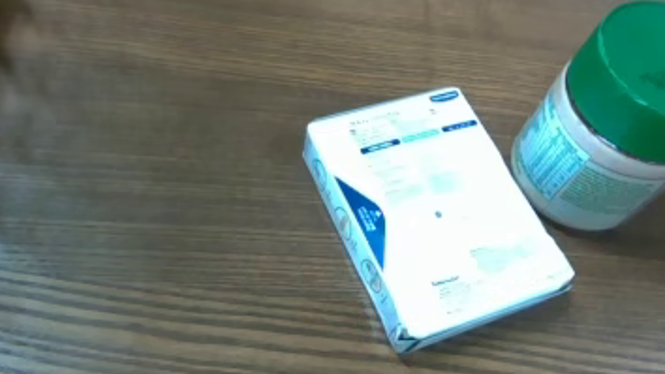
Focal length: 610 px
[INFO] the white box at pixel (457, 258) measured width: 3.2 inches
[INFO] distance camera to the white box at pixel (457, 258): 9.9 inches
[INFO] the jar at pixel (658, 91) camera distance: 8.9 inches
